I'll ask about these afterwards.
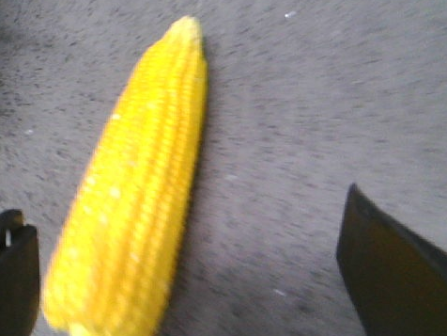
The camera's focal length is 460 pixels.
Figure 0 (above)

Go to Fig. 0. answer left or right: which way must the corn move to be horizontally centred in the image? Right
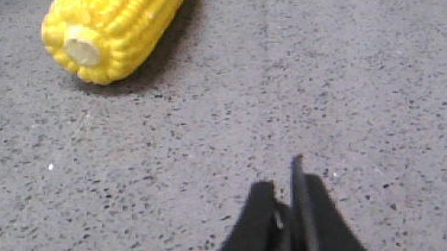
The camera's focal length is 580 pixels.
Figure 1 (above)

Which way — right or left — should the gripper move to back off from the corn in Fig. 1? Right
